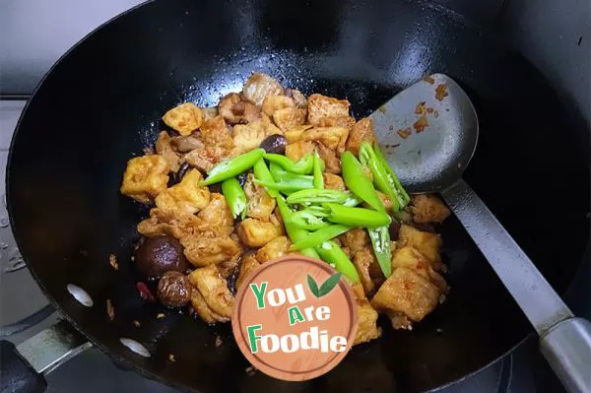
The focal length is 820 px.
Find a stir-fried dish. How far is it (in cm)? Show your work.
Position in the image: (281, 204)
Endpoints: (127, 165), (440, 245)
Apparent size = √((440 − 127)² + (245 − 165)²) = 323 px
Actual size ≈ 22.6 cm
Depth = focal length × actual size / apparent size = 820 × 22.6 / 323 = 57.4 cm
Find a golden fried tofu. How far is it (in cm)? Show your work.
Position in the image: (407, 294)
Endpoints: (375, 294), (438, 295)
Apparent size = √((438 − 375)² + (295 − 294)²) = 63 px
Actual size ≈ 4.0 cm
Depth = focal length × actual size / apparent size = 820 × 4.0 / 63 = 52.1 cm
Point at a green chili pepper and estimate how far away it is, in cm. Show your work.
Position in the image: (382, 176)
Endpoints: (361, 143), (402, 207)
Apparent size = √((402 − 361)² + (207 − 143)²) = 76 px
Actual size ≈ 5.4 cm
Depth = focal length × actual size / apparent size = 820 × 5.4 / 76 = 58.3 cm
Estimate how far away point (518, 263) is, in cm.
48.5
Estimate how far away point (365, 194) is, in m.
0.562
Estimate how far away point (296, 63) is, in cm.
65.0
